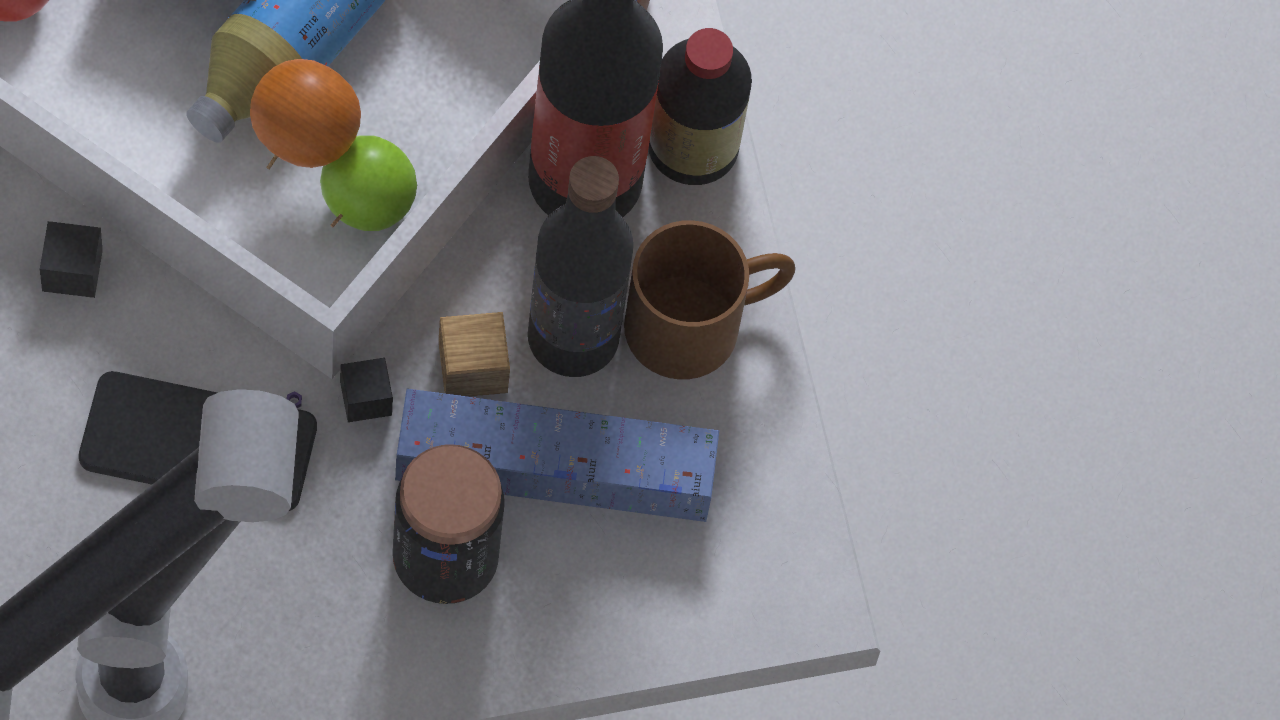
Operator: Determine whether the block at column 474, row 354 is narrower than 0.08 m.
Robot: Yes.
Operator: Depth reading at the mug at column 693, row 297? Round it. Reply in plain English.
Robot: It's about 3.1 m away.
